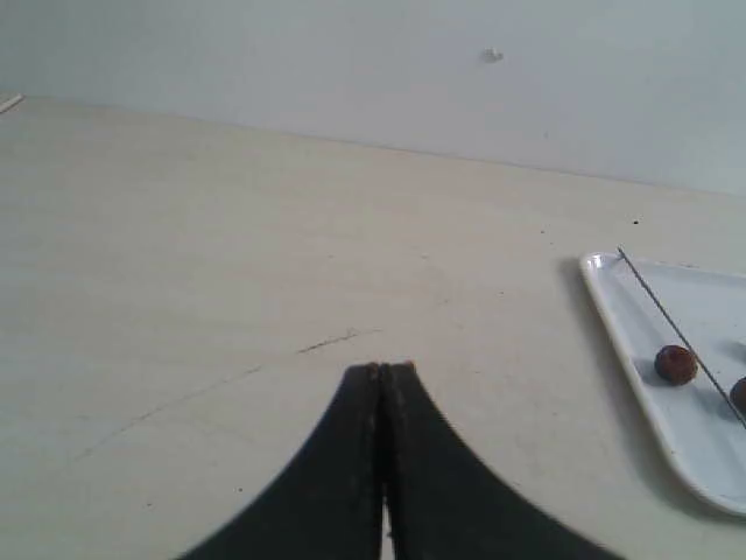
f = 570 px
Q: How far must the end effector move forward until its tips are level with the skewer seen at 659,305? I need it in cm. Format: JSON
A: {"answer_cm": 33.6}
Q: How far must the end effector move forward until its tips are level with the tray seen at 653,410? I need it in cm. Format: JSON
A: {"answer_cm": 20.9}
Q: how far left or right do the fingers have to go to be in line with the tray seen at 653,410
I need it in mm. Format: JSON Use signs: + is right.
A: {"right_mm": 177}
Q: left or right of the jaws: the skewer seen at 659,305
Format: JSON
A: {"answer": "right"}
